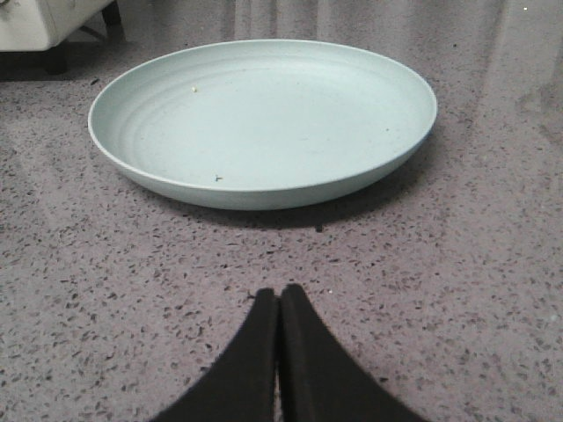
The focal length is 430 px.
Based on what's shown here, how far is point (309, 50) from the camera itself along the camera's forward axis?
1.093ft

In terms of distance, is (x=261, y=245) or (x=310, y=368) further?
(x=261, y=245)

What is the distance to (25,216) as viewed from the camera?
0.705 ft

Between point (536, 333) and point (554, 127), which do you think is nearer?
point (536, 333)

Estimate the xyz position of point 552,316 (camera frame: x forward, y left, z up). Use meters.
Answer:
(0.162, -0.101, -0.043)

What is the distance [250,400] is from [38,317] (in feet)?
0.439

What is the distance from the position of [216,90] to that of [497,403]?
263 millimetres

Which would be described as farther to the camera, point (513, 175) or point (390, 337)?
point (513, 175)

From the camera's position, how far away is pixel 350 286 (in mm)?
175

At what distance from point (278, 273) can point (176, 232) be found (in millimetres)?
55

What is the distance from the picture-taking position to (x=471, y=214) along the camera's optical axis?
0.687 feet

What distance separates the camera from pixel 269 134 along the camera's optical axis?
26.9 cm

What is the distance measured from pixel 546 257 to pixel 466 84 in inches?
7.34

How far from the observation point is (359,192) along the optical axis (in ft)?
0.734

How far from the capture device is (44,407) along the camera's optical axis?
138 millimetres

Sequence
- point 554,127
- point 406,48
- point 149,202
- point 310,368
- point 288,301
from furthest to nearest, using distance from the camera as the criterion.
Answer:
point 406,48 → point 554,127 → point 149,202 → point 288,301 → point 310,368

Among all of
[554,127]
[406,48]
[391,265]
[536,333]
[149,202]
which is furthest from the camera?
[406,48]

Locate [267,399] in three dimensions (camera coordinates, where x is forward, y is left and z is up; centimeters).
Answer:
(6.6, 0.2, -3.0)

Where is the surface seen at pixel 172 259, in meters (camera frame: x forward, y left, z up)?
(0.189, 0.046, -0.026)

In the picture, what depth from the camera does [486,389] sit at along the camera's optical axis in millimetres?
141

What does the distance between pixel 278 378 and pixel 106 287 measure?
10.7cm

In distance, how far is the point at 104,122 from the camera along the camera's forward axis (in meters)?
0.252

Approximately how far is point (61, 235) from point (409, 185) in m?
0.174
